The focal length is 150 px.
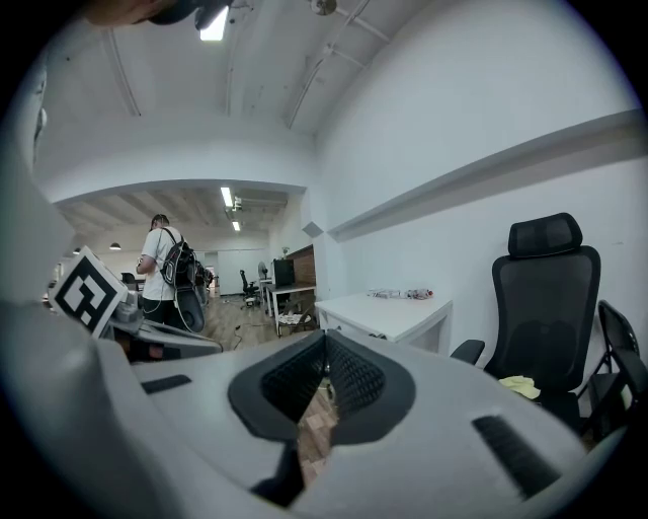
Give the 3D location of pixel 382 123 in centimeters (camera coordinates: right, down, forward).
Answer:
(47.0, -108.4, 97.1)

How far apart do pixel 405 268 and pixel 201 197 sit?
237.74 inches

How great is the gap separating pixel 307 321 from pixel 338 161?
194.6 centimetres

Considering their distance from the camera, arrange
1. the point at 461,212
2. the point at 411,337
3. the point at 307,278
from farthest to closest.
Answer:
the point at 307,278
the point at 461,212
the point at 411,337

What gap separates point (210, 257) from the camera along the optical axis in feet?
18.734

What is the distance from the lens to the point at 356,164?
1.313 metres

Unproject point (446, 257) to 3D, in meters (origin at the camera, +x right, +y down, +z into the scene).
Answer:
(0.773, 0.016, 0.822)

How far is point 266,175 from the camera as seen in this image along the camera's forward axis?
1.747 meters

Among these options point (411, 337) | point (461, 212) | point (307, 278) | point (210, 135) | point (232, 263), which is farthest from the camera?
point (232, 263)

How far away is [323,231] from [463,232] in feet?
4.927

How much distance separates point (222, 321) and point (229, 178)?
302.4 centimetres

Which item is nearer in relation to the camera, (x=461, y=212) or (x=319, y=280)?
(x=461, y=212)

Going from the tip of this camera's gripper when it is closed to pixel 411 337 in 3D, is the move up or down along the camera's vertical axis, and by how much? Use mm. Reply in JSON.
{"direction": "down", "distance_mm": 308}

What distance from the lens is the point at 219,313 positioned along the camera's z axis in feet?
11.811

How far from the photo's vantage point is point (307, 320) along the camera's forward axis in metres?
1.795

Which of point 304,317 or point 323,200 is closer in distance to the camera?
point 304,317

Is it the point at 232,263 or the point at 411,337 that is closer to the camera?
the point at 411,337

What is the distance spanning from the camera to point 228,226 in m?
5.880

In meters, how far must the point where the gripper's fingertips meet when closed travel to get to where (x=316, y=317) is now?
2.383

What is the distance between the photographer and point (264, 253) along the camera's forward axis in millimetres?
6222

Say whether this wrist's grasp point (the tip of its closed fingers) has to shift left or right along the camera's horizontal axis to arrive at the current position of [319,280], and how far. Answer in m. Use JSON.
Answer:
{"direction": "left", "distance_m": 0.069}

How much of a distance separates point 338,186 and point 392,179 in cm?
75.3

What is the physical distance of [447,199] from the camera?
78.0 cm

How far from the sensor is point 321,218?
6.350 feet

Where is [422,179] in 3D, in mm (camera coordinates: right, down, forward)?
(596, -460, 779)

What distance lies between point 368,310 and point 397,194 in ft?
2.644

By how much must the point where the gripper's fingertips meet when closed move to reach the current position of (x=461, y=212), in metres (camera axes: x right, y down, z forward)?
(0.820, -0.310, 0.604)
